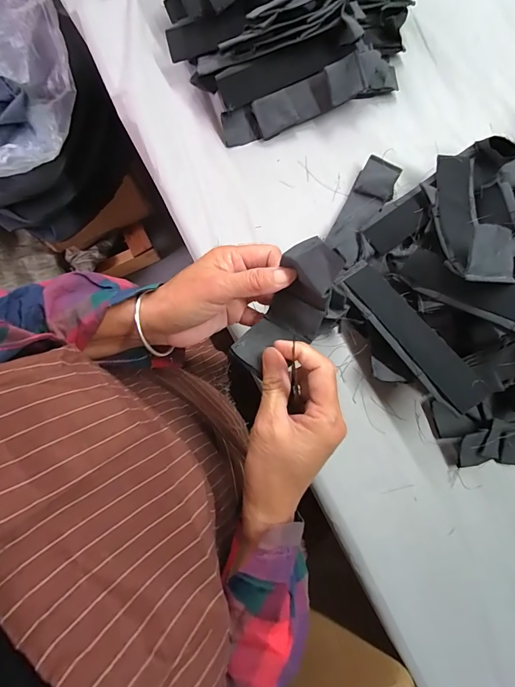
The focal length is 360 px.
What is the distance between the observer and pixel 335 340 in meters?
0.43

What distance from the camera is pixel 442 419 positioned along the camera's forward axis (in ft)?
1.35

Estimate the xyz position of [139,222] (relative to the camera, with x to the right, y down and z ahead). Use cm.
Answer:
(-37.3, -39.6, 112.2)

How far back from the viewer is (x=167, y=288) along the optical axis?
271mm

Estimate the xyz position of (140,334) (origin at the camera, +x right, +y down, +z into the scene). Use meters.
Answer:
(-0.093, -0.010, 0.289)

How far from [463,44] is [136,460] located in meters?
0.68

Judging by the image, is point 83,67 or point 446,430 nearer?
point 446,430

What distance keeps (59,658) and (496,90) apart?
2.311 feet

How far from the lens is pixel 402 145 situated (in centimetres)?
45.0

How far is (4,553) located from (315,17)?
54.6 centimetres

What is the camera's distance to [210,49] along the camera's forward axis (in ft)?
1.45

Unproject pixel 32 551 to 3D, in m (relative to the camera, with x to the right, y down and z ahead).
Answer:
(-0.101, 0.092, 0.174)

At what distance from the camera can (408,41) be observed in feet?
1.52

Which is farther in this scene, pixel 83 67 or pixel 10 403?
pixel 83 67

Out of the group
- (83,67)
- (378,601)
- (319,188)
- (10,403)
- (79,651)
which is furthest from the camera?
(83,67)

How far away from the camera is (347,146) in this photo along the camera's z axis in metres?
0.45

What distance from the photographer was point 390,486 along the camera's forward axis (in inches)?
16.29

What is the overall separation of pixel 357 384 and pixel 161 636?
0.997 ft

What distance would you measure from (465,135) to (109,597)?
1.987ft

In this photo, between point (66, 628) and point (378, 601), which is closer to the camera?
point (66, 628)

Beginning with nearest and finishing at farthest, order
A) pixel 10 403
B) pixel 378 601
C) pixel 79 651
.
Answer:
pixel 79 651, pixel 10 403, pixel 378 601

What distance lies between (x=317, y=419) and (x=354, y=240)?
27.2cm

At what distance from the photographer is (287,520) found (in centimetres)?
26.2
